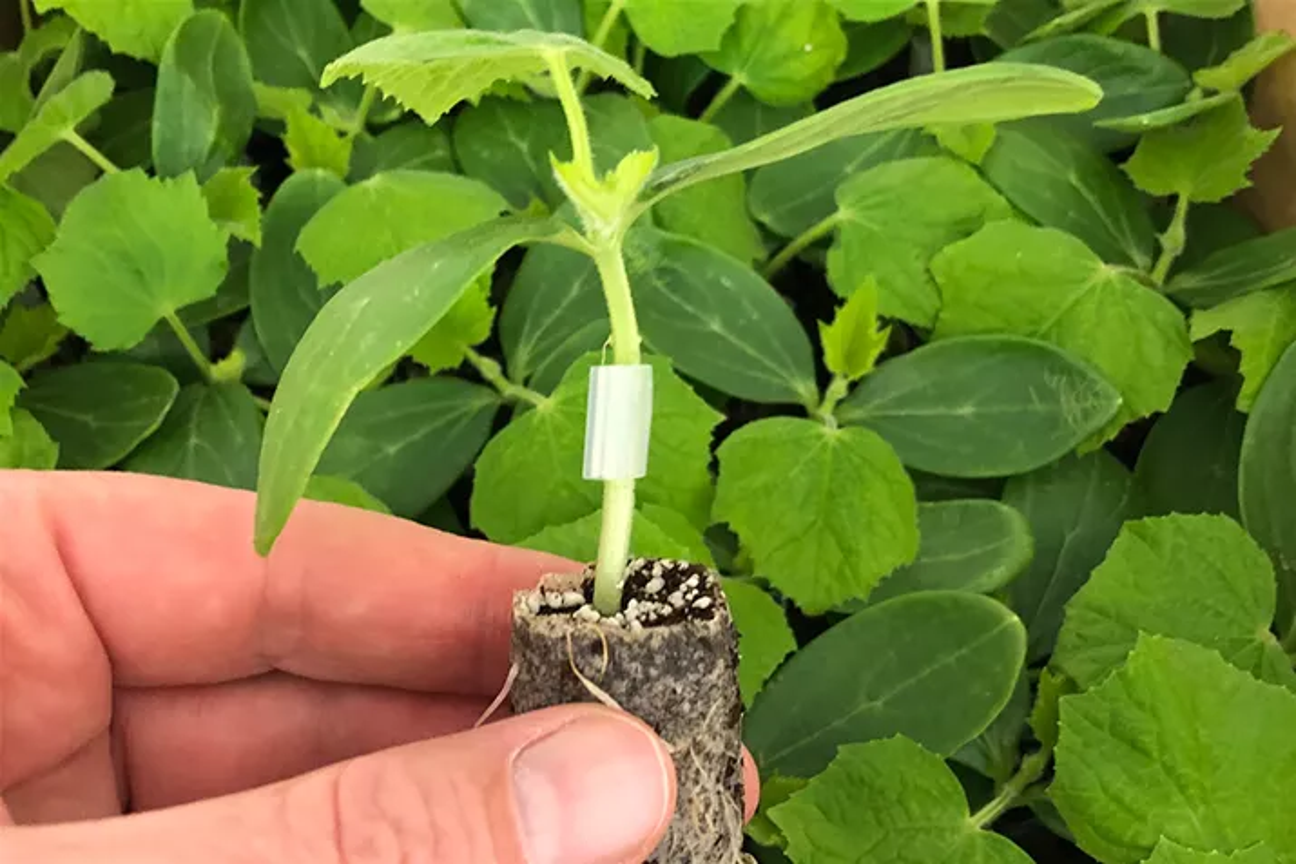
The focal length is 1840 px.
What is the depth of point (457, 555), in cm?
30.8
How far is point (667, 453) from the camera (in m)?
0.332
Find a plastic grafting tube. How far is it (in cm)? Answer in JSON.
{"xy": [618, 422], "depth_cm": 22.6}
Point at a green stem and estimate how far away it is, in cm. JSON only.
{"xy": [617, 488], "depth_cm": 22.8}
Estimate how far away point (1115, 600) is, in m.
0.320
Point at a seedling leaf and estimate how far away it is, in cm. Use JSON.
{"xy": [466, 64], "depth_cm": 21.3}
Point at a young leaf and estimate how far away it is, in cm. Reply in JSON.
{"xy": [898, 111], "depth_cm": 20.1}
